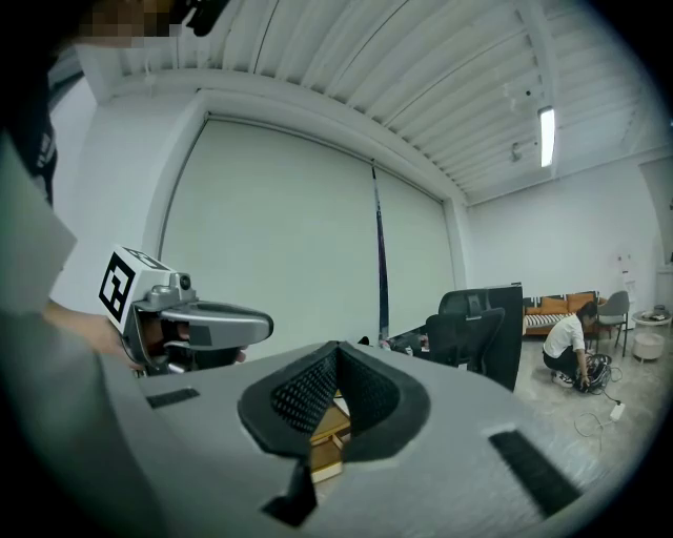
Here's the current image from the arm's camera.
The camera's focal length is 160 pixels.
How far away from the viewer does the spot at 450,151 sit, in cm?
179.7
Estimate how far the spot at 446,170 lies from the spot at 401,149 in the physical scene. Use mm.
1156
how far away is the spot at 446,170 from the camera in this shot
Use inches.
87.8
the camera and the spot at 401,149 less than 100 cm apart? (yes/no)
no
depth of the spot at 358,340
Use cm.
133.9
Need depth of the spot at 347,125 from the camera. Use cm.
134.7
